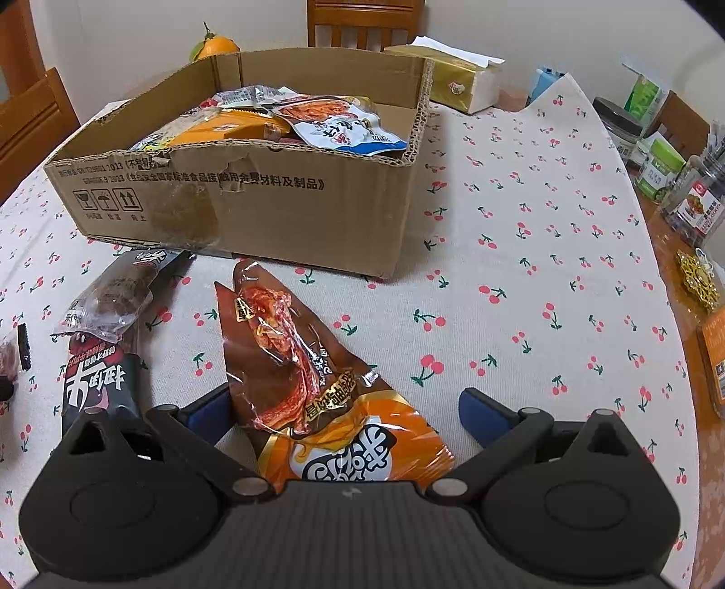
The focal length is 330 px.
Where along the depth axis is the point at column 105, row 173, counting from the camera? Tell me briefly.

0.147 m, roughly.

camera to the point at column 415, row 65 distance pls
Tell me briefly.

About 0.271 m from the camera.

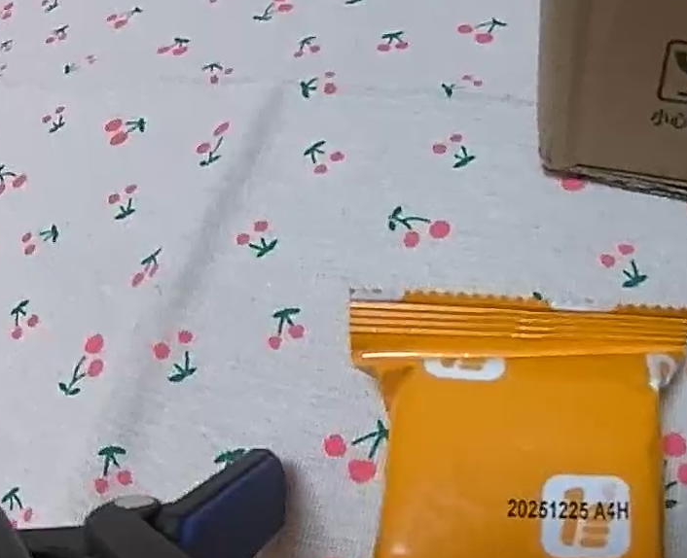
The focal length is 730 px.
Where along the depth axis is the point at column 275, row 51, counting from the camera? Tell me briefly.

0.247 m, roughly.

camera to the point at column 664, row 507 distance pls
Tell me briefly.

About 0.138 m from the camera.

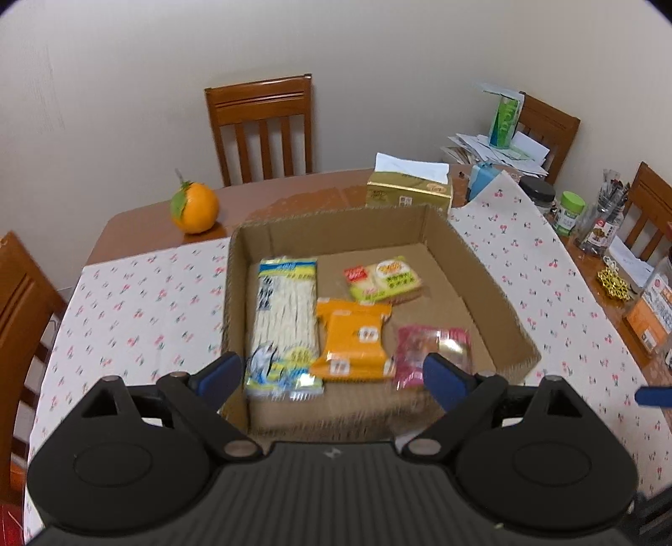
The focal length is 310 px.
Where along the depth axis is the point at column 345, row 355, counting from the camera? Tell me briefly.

0.256 m, roughly.

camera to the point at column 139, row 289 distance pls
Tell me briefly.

About 0.379 m from the camera.

